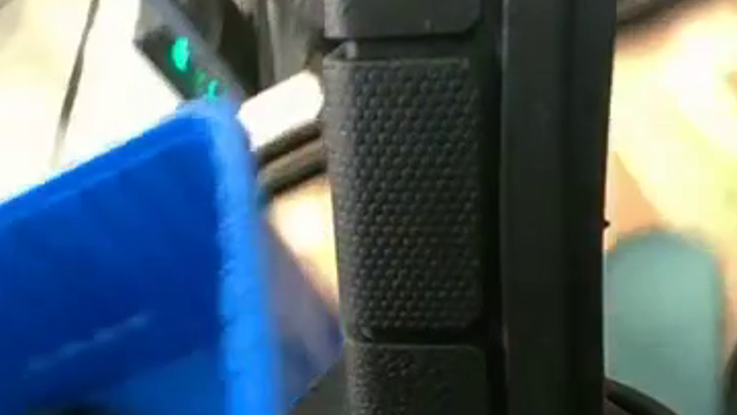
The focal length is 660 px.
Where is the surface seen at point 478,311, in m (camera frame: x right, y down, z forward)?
(0.011, 0.010, 0.065)

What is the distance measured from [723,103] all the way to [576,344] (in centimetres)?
52.1

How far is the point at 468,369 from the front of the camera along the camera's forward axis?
0.065m

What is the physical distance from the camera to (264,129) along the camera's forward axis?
758 millimetres

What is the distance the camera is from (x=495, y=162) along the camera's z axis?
63 mm

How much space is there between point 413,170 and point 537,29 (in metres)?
0.017

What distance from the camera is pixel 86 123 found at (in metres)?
2.950

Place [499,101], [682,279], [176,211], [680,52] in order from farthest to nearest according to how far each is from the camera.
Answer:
[680,52], [176,211], [682,279], [499,101]

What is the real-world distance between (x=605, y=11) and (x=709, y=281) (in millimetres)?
376

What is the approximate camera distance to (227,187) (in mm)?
369

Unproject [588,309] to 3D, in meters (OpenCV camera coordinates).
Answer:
(0.022, 0.010, 0.066)

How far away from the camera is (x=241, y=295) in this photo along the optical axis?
30.4cm

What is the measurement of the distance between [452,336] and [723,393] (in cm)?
35.7

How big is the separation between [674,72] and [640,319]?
0.857 ft

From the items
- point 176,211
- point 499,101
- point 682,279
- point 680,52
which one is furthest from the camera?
point 680,52

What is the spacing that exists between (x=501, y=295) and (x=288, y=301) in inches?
13.39

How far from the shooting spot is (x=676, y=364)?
14.17 inches

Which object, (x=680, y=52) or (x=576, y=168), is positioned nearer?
(x=576, y=168)

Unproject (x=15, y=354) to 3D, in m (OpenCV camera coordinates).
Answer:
(-0.282, 0.118, 0.528)

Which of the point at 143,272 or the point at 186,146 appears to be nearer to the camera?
the point at 186,146

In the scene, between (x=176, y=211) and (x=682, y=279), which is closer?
(x=682, y=279)

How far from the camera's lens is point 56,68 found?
3.459 metres

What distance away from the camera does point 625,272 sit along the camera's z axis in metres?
0.417
